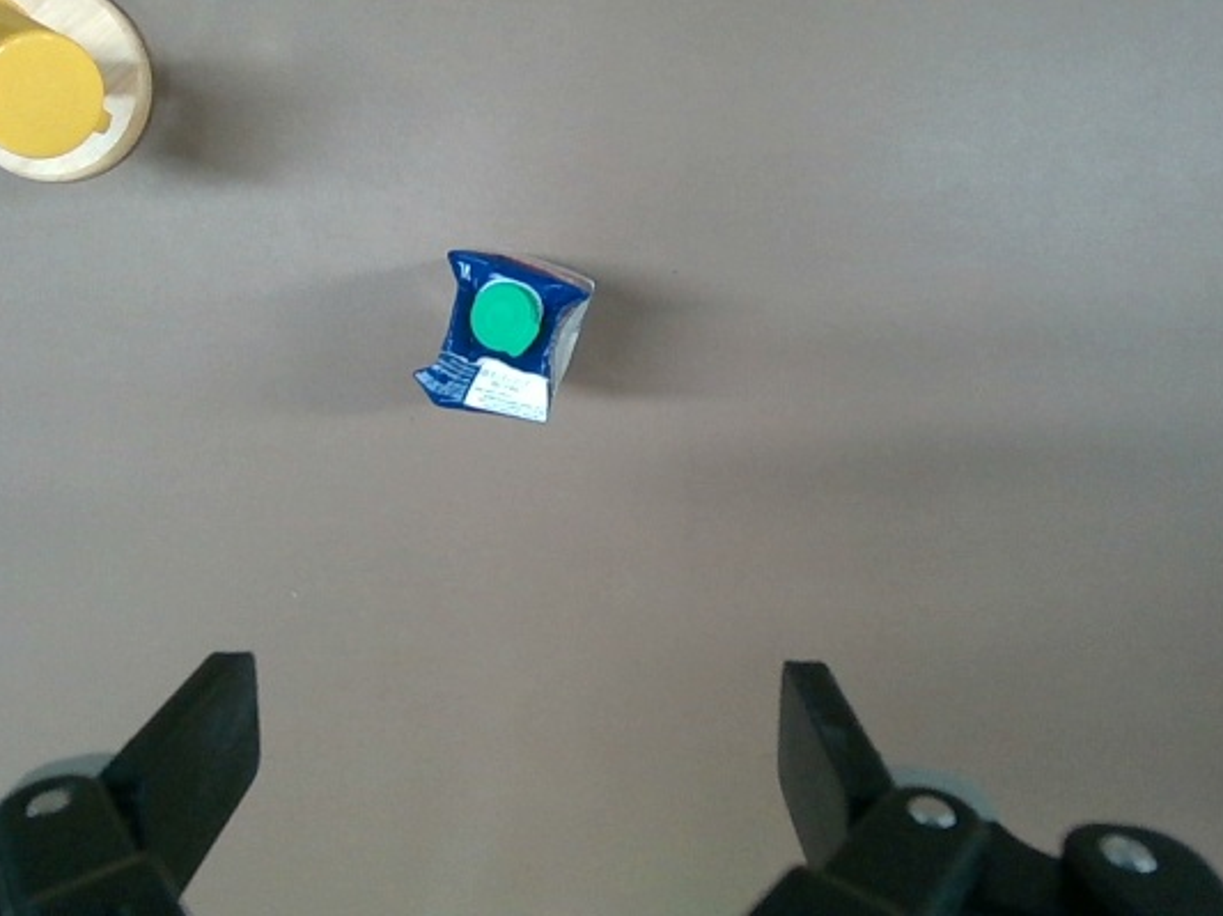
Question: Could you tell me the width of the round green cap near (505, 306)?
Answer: 3.4 cm

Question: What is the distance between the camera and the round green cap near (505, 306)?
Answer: Estimated at 40.8 cm.

